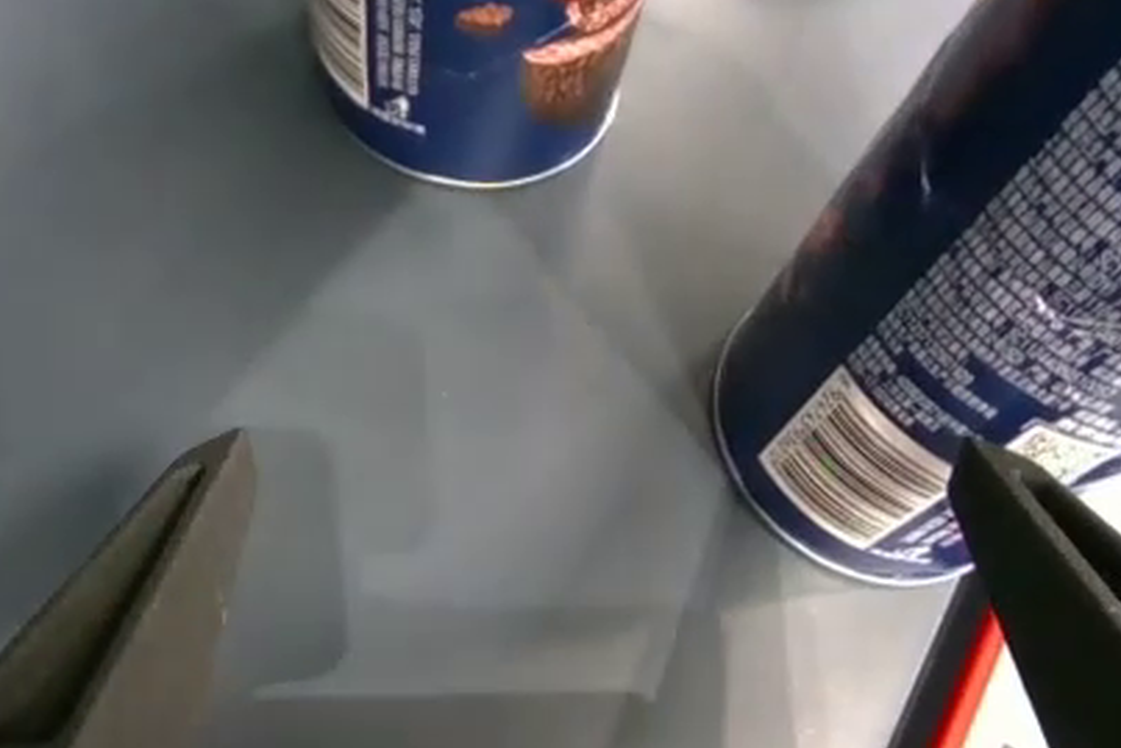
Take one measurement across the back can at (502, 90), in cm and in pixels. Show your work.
Physical size ≈ 5.7 cm
Edges: (332, 90), (616, 90)
Size in the image = 616 − 332 = 284 px
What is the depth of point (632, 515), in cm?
17.3
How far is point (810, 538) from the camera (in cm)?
16.9
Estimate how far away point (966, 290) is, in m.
0.111
